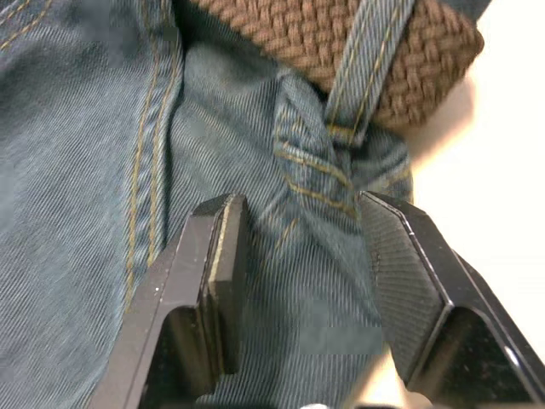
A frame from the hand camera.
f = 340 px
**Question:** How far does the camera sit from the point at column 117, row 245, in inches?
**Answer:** It's roughly 3.7 in from the lens.

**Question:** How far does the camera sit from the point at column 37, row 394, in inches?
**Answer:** It's roughly 3.4 in from the lens.

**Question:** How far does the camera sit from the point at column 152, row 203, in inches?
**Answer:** It's roughly 3.8 in from the lens.

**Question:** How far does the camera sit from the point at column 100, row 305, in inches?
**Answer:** It's roughly 3.6 in from the lens.

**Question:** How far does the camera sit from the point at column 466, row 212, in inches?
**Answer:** It's roughly 3.8 in from the lens.

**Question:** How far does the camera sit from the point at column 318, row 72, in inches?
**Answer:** It's roughly 4.1 in from the lens.

